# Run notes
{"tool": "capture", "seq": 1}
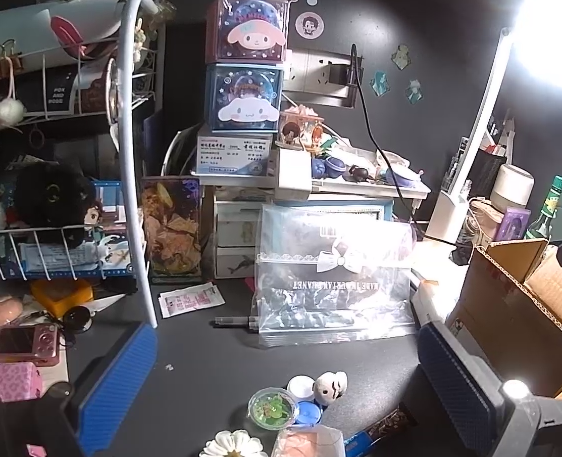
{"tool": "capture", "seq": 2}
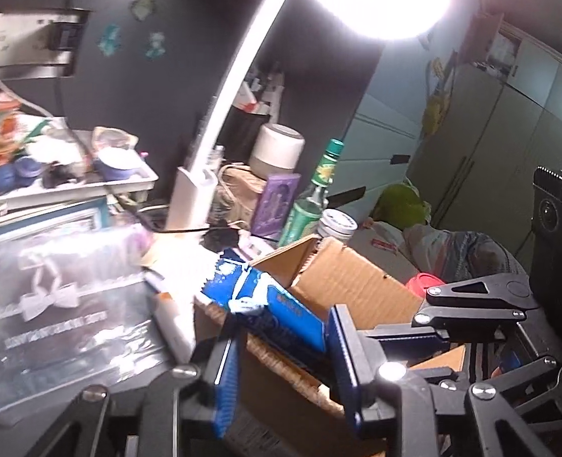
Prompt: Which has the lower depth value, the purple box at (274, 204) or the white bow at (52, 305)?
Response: the white bow

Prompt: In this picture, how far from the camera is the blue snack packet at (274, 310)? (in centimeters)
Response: 10.3 cm

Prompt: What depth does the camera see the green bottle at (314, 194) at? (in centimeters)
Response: 48.3 cm

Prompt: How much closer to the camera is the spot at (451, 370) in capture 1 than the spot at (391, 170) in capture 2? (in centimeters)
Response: 143.2 cm

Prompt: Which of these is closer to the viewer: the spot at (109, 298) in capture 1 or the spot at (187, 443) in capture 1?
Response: the spot at (187, 443) in capture 1

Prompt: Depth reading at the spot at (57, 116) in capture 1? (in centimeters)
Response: 21.8 cm

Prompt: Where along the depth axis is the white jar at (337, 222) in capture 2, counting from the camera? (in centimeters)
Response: 58.9 cm

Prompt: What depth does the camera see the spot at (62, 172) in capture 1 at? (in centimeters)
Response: 25.6 cm

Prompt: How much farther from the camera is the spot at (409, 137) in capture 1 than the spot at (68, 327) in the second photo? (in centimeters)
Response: 33.1 cm

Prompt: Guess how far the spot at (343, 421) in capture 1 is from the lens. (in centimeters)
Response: 26.6 cm

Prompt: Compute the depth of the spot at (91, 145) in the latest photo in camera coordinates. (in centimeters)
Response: 32.5 cm

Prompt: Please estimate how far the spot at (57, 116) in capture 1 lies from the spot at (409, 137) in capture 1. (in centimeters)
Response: 60.1 cm

